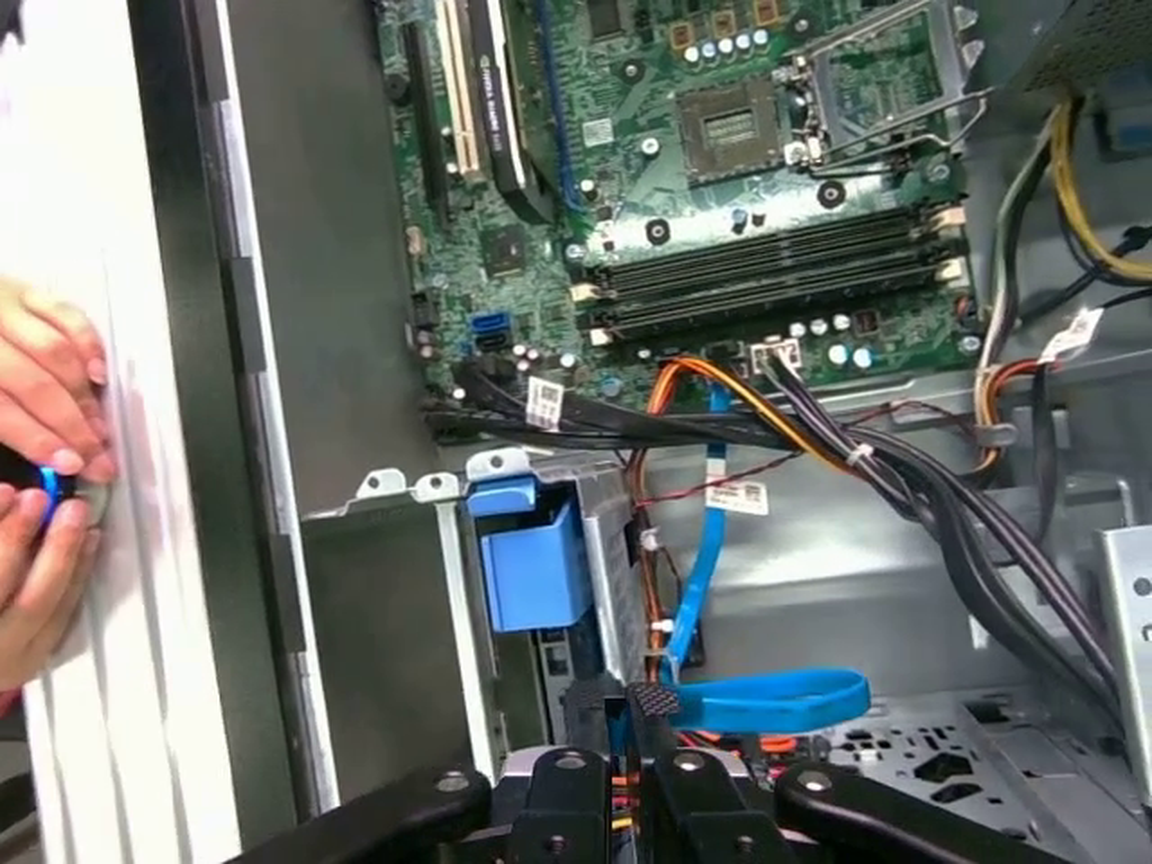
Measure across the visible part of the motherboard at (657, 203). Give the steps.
Actual size ≈ 24.7 cm
Endpoints: (404, 203), (958, 203)
Size in pixels = 958 − 404 = 554 px
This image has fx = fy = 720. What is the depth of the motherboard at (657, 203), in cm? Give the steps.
Depth = focal length × actual size ÷ size in pixels = 720 × 24.7 ÷ 554 = 32.1 cm
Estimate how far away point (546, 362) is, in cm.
33.0
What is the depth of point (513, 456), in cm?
18.8
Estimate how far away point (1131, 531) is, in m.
0.153
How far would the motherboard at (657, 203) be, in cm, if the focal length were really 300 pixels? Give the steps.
Depth = focal length × actual size ÷ size in pixels = 300 × 24.7 ÷ 554 = 13.4 cm
